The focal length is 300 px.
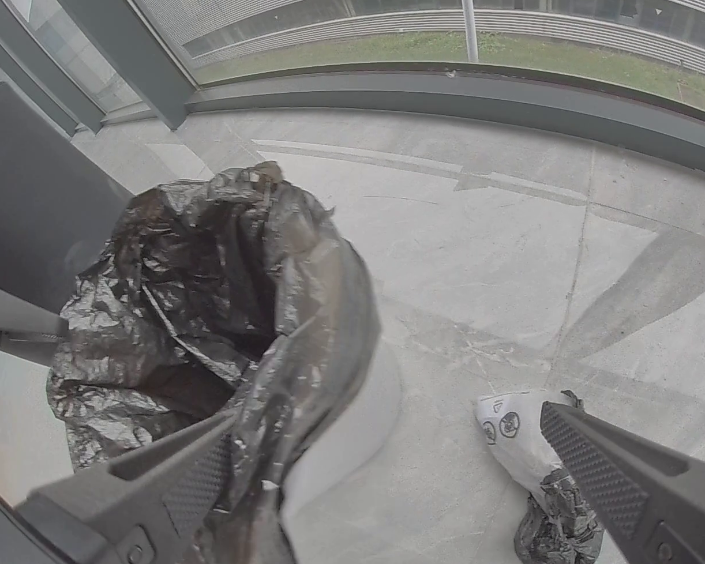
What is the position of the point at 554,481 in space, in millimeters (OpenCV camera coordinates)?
(149, 157, 176)

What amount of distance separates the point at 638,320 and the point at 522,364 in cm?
14.8

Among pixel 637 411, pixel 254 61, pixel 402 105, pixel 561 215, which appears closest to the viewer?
pixel 637 411

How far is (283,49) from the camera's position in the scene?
0.576 meters

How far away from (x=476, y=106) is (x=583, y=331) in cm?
37.4

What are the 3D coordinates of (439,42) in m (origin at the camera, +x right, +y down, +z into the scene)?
(0.138, -0.406, 0.405)

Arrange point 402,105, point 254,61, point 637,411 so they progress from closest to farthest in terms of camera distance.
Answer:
point 637,411, point 402,105, point 254,61

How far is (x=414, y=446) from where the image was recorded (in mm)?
298

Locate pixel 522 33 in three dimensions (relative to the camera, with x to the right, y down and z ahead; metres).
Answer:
(0.245, -0.372, 0.317)

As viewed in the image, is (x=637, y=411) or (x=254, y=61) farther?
(x=254, y=61)

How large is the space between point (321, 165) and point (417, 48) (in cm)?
27.9

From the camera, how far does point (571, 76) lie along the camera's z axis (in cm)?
33.3

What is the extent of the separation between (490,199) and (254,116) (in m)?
0.632

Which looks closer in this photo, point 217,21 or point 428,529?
point 428,529

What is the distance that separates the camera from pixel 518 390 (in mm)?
277

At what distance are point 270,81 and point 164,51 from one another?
0.449 meters

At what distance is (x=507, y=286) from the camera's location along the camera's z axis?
1.057ft

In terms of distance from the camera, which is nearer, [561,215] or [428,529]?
[428,529]

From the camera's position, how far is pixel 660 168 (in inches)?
11.06

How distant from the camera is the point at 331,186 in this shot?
488mm

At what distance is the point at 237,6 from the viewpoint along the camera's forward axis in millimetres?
493

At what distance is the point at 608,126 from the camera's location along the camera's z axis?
30.4cm

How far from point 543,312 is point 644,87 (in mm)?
394
